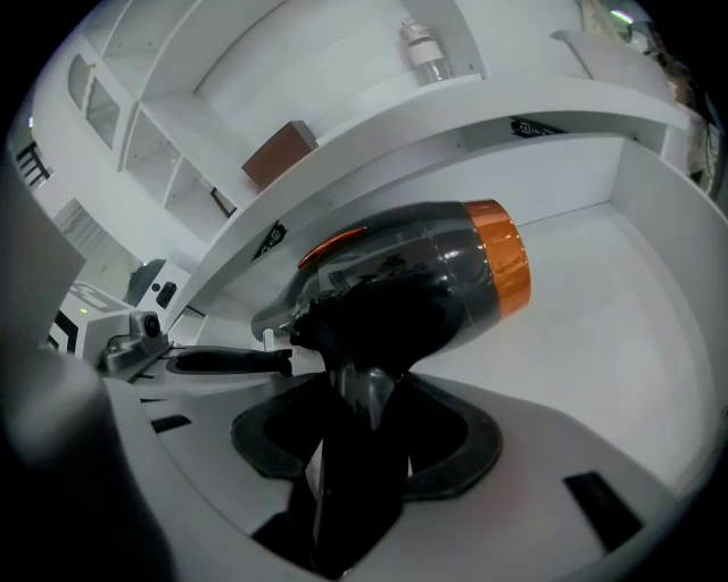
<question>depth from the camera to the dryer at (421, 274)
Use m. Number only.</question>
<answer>0.064</answer>
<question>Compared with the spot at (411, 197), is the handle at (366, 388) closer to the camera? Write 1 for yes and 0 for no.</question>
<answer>1</answer>
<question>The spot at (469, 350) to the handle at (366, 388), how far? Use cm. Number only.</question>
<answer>9.0</answer>
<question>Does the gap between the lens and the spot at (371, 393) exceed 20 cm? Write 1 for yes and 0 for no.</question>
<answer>0</answer>
